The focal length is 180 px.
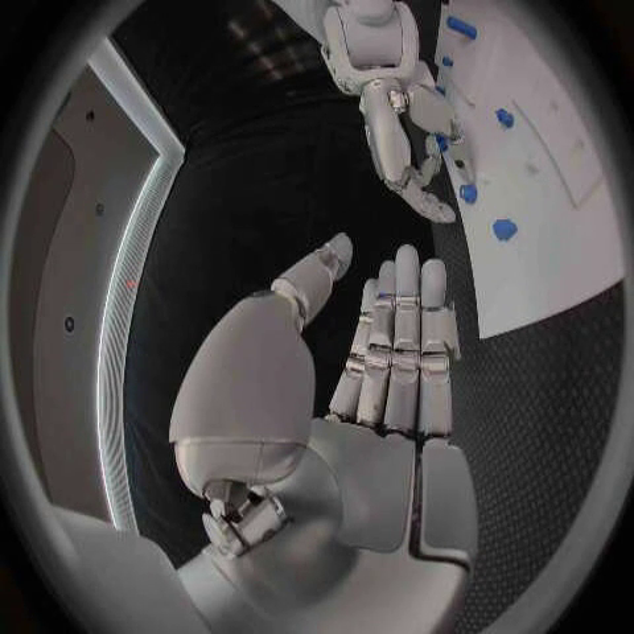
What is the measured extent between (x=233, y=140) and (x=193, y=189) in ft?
1.438

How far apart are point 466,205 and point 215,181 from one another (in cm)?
138.1

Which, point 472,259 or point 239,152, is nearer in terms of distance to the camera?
point 472,259

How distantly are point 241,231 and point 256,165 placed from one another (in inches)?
16.50

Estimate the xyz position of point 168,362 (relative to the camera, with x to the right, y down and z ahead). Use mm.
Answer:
(-860, 214, 793)

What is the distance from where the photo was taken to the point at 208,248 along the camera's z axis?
87.6 cm

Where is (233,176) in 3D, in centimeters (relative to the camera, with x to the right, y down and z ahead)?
(-56.7, -73.9, 96.5)

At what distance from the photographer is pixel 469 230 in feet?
0.584

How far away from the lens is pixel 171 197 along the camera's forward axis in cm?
109.6

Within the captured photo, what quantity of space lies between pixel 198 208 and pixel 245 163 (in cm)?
39.8

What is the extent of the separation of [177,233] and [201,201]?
0.810 ft

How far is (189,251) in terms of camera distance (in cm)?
90.7

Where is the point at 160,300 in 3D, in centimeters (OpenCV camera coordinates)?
(-102.5, -7.9, 88.4)

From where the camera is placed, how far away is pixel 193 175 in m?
1.080

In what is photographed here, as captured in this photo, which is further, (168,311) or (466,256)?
(168,311)

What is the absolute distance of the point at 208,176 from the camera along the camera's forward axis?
1027mm

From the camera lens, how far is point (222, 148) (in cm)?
106.3

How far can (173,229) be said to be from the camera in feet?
3.255

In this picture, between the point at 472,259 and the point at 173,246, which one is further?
the point at 173,246

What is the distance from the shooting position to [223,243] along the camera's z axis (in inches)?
33.78

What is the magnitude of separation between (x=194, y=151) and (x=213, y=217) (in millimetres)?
953
